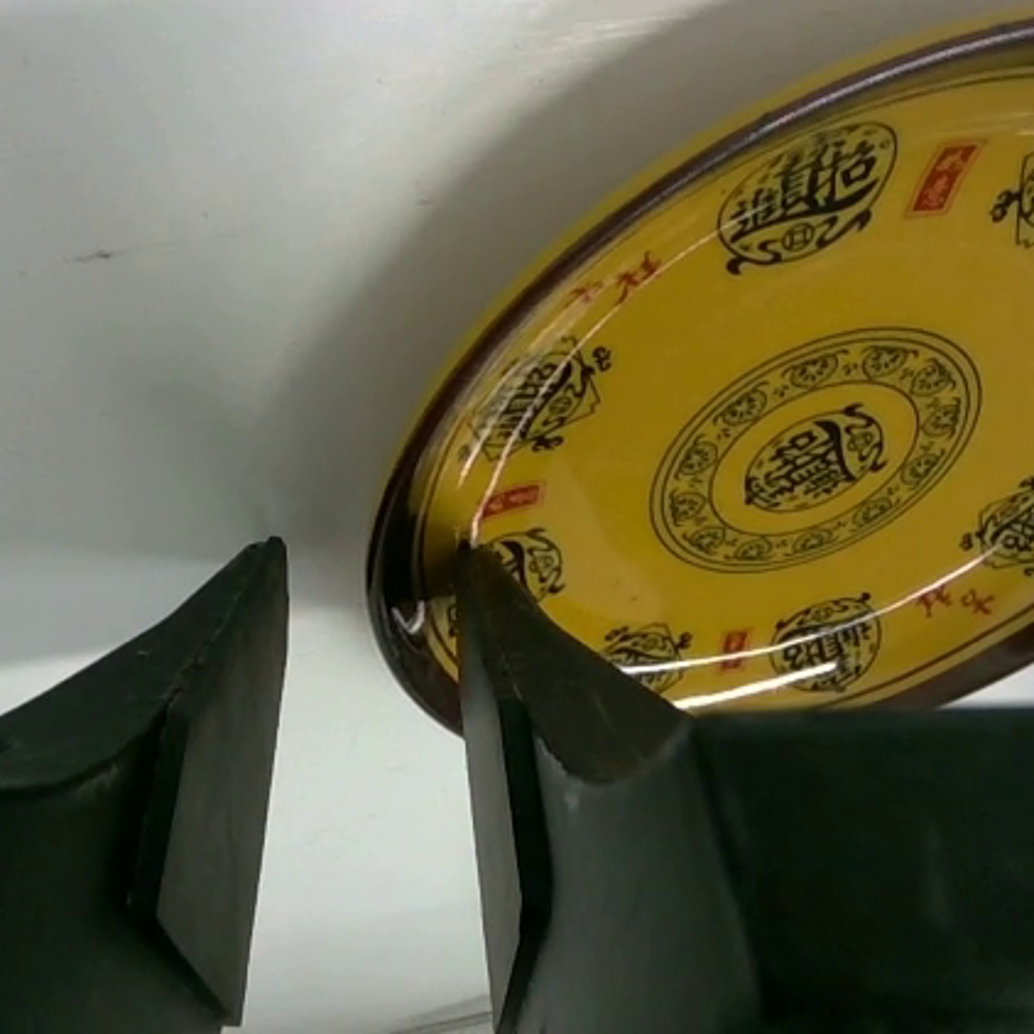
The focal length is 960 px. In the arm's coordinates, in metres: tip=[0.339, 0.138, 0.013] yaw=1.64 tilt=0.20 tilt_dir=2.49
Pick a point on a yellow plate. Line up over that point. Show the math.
Yellow plate: at (826, 432)
Spot straight below the gripper: (370, 566)
Error right in the image ≈ 0.066 m
Error up in the image ≈ 0.024 m
Image right, in the arm's axes = (cos(yaw), sin(yaw)) = (cos(1.64), sin(1.64)) = (-0.069, 0.998)
Image up, in the arm's axes = (-sin(yaw), cos(yaw)) = (-0.998, -0.069)
Move = error right · image right + error up · image up = 0.066 · (-0.069, 0.998) + 0.024 · (-0.998, -0.069) = (-0.029, 0.064) m
New position = tip + move = (0.339, 0.138) + (-0.029, 0.064) = (0.310, 0.202) m
Length of the move = √((-0.029)² + 0.064²) = 0.070 m
Lined up before the move (within 0.02 m)? 0.070 ≥ 0.02, so no
